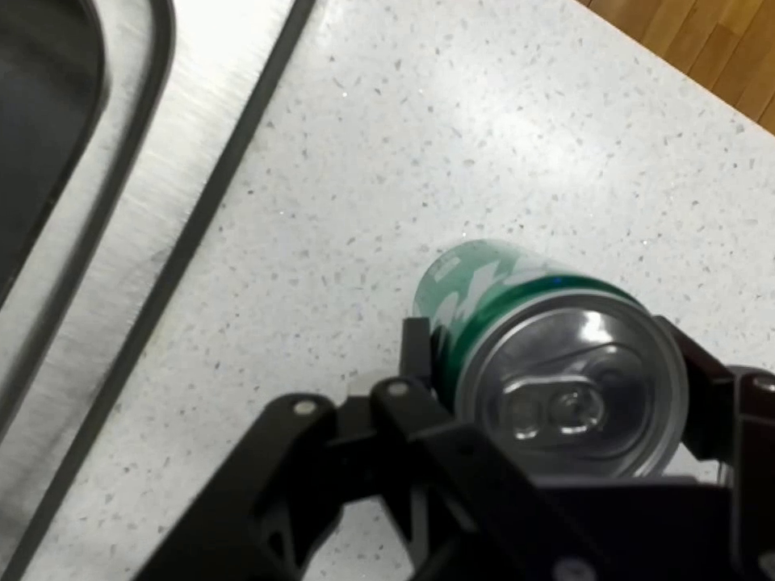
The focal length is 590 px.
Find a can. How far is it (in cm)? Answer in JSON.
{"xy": [560, 365], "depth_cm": 14.1}
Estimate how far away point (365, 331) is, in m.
0.229
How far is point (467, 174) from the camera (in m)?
0.226
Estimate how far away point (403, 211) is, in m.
0.225
